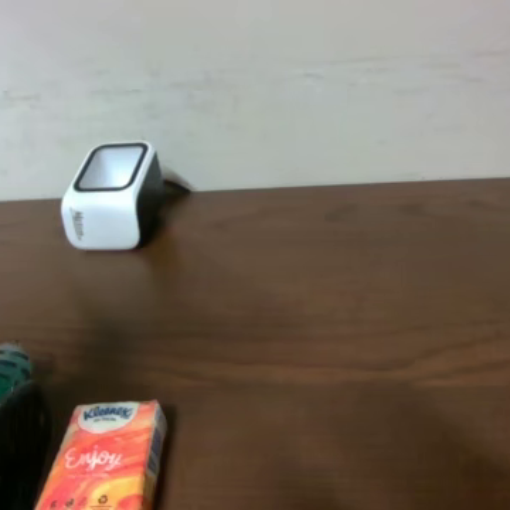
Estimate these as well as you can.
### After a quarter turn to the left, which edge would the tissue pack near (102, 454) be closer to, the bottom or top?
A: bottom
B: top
A

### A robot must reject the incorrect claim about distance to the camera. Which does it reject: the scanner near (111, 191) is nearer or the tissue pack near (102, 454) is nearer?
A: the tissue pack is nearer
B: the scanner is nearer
B

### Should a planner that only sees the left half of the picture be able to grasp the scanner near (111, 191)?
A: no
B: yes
B

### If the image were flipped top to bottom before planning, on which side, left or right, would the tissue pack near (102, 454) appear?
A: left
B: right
A

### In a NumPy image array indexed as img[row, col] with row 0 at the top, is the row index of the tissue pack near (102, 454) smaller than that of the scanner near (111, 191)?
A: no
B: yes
A

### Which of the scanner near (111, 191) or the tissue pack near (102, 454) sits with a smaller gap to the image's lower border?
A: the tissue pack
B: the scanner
A

